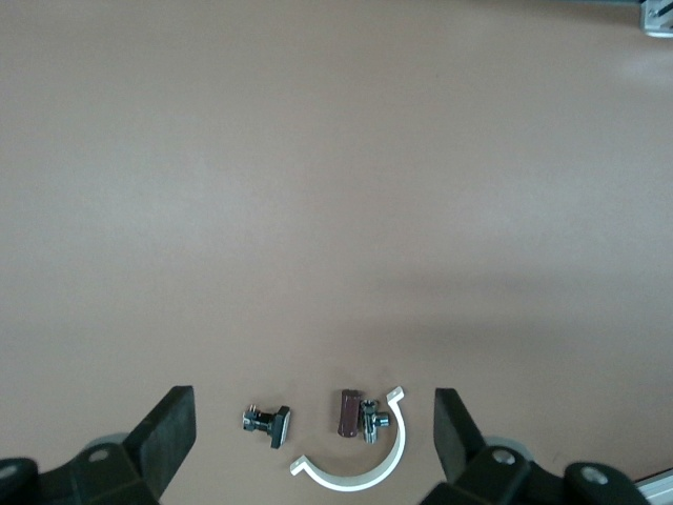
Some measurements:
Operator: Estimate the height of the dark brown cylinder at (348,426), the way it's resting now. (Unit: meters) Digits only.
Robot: 0.025
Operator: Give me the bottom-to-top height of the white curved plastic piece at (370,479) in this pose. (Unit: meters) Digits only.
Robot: 0.018
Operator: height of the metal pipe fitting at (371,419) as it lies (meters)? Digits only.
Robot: 0.018
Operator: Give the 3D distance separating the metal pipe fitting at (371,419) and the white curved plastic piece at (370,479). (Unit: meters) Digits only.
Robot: 0.092
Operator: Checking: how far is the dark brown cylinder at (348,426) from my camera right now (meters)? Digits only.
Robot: 0.581
